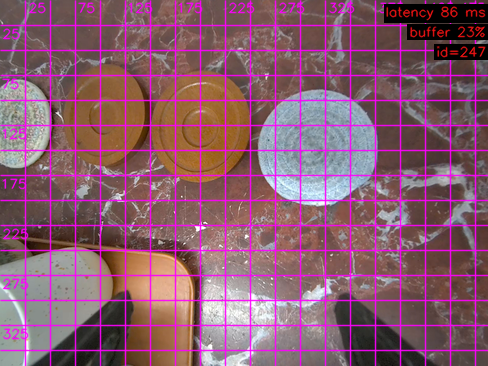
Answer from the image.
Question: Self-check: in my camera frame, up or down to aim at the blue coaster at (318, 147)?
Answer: Up

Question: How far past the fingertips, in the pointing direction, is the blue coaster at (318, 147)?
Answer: 5.1 inches

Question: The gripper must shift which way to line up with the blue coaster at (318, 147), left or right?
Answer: Right

